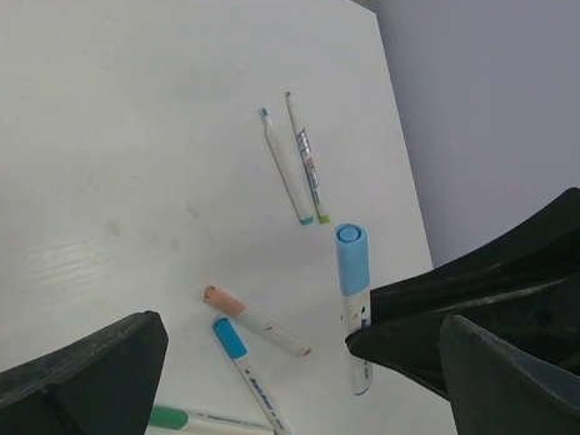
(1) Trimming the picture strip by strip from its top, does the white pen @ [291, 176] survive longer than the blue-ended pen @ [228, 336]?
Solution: No
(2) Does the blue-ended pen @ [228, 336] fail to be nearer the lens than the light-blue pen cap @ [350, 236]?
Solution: Yes
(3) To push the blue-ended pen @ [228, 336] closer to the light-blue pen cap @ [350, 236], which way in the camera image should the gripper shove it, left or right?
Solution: Right
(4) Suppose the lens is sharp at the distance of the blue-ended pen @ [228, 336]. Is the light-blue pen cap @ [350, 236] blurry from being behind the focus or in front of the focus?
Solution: In front of the focus
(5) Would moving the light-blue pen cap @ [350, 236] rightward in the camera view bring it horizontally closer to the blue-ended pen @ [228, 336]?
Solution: No
